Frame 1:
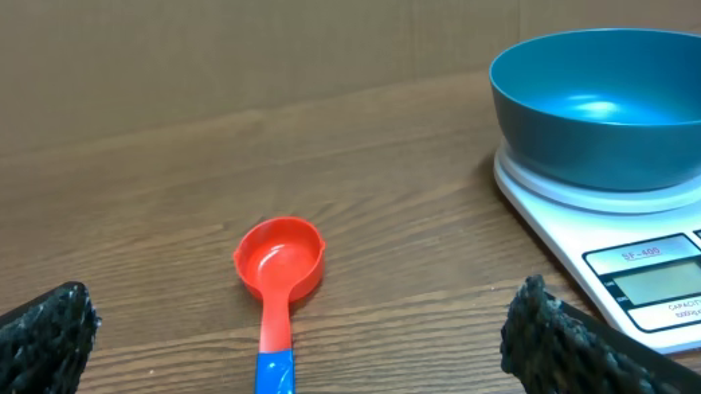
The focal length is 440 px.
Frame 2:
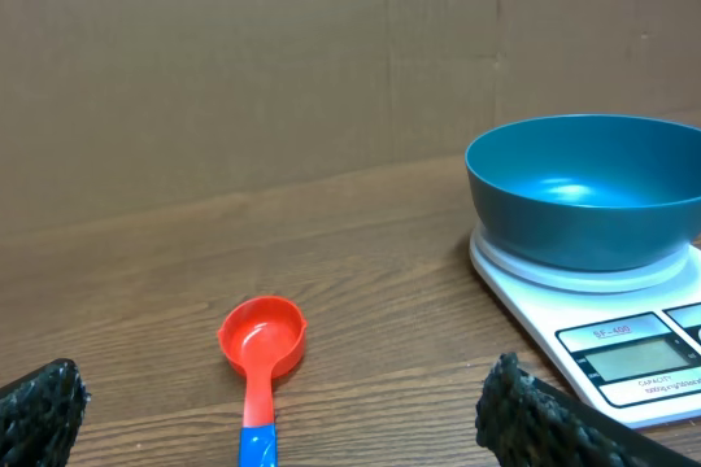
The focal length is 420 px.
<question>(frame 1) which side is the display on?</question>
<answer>Right</answer>
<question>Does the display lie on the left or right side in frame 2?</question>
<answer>Right</answer>
